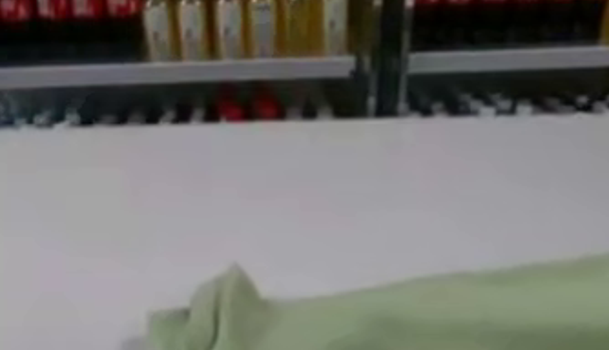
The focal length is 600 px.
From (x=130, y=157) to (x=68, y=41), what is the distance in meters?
0.844

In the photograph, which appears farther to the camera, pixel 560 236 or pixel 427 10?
pixel 427 10

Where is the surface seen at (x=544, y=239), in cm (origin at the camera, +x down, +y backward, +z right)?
(4.1, -38.9, 14.7)

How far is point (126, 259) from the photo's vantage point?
356 mm

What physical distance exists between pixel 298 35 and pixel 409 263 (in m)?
1.002

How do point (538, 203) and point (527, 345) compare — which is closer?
point (527, 345)

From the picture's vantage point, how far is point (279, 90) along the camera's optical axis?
1.523m

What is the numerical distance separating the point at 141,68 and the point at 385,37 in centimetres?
49.0

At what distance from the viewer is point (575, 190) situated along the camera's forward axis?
45.4cm

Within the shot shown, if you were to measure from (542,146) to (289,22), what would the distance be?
0.839 m

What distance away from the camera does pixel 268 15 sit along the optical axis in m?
1.266

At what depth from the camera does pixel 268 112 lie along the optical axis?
1350 millimetres

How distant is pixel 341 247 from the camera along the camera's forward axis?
0.375 metres

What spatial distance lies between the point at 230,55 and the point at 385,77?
32.2 cm

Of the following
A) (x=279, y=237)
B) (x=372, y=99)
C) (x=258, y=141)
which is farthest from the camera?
(x=372, y=99)

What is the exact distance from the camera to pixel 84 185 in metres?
0.457

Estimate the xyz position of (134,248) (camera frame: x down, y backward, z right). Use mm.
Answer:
(46, -368, -108)

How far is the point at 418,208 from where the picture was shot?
0.424 m

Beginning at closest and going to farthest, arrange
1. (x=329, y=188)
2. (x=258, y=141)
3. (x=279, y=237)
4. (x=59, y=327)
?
(x=59, y=327)
(x=279, y=237)
(x=329, y=188)
(x=258, y=141)

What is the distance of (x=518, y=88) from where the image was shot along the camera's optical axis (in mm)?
1596

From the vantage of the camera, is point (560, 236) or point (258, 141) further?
point (258, 141)

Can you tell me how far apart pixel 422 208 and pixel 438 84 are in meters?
1.205

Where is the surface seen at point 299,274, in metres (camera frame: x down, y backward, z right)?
(0.057, -0.344, -0.003)
